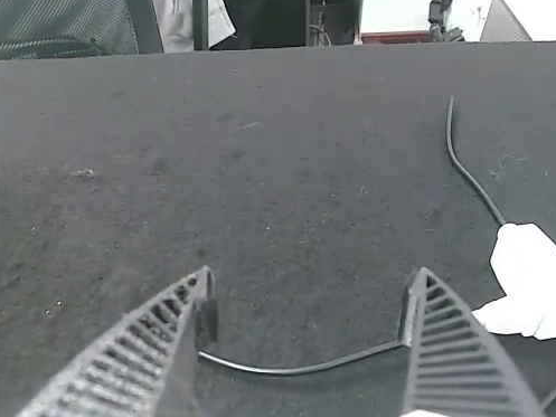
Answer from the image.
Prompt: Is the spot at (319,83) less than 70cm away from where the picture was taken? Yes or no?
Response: Yes.

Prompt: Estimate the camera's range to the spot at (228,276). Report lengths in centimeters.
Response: ~26.3cm.

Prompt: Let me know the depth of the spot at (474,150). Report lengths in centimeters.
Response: ~30.9cm.

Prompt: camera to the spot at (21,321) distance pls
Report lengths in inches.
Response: ~10.0in.

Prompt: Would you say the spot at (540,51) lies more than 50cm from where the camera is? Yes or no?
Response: No.

